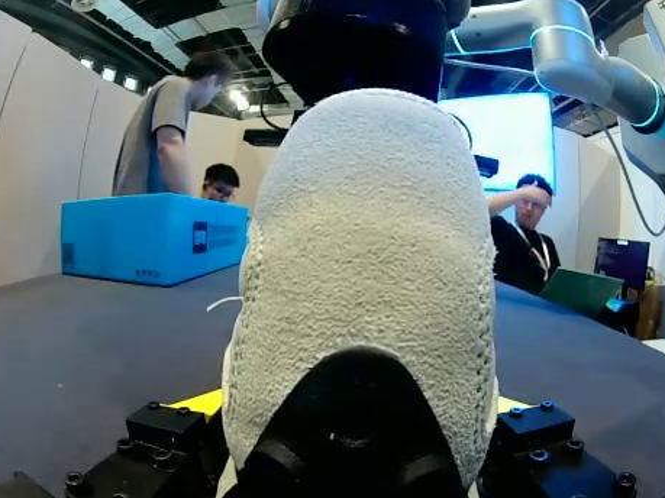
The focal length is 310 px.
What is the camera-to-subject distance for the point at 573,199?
193.4 centimetres

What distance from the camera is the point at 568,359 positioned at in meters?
0.201

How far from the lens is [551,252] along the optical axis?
129.8 centimetres

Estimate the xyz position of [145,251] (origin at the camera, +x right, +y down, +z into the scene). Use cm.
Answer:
(-29.3, -0.2, 41.6)

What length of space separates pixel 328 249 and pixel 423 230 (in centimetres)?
2.1

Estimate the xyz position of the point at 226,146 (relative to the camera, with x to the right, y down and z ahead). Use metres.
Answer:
(-0.985, -0.956, 2.625)

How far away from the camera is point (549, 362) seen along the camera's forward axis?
0.202 meters

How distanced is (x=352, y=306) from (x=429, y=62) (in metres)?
0.100

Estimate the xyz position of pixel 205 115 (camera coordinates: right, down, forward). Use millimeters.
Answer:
(-1171, -1236, 2445)

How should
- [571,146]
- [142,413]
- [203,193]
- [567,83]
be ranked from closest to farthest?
[142,413] < [567,83] < [203,193] < [571,146]

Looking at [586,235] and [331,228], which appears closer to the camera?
[331,228]

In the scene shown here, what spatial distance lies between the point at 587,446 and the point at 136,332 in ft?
1.115

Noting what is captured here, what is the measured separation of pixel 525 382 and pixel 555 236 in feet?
7.941

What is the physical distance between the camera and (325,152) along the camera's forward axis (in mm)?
72

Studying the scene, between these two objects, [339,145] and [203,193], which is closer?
[339,145]

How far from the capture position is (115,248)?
420 millimetres

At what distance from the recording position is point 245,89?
190.15 inches

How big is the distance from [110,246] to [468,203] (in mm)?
540

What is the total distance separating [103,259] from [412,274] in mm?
552

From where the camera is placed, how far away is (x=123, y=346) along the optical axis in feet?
0.644

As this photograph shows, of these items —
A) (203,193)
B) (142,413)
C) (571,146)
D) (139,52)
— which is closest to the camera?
(142,413)

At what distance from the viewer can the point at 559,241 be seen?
1956 mm

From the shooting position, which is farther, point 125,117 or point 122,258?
point 125,117
